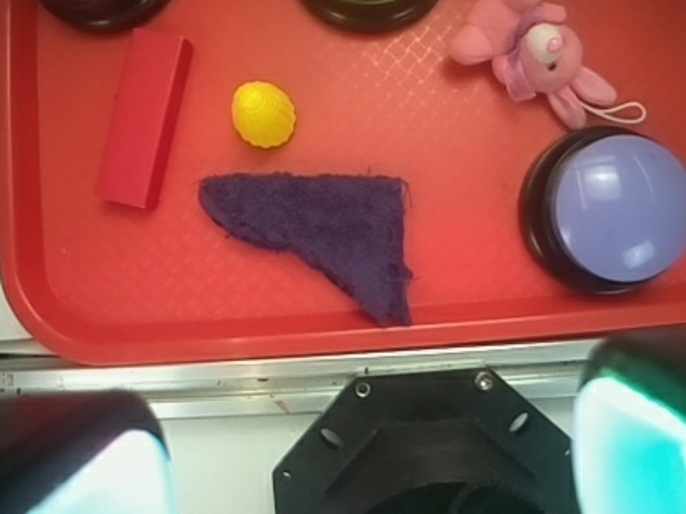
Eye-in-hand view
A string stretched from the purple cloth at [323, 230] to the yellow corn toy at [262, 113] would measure seven centimetres.
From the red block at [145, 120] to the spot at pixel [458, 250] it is eighteen centimetres.
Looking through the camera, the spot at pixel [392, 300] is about twenty-nine centimetres away.
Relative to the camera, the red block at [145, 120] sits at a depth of twenty-nine centimetres.
